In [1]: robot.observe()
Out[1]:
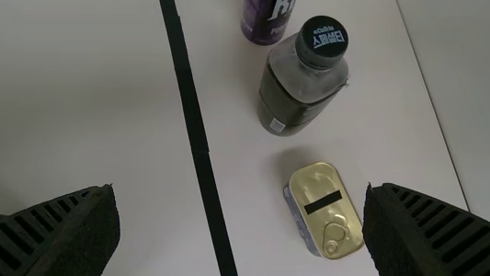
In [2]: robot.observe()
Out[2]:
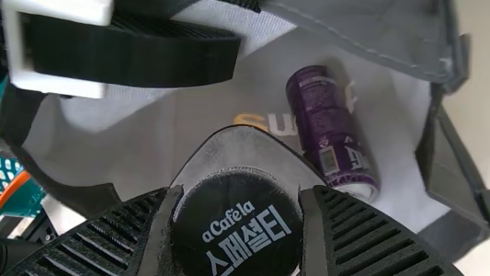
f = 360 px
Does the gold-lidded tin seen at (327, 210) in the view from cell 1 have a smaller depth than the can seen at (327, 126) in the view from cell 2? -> No.
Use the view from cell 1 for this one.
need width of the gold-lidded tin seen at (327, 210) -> 62 millimetres.
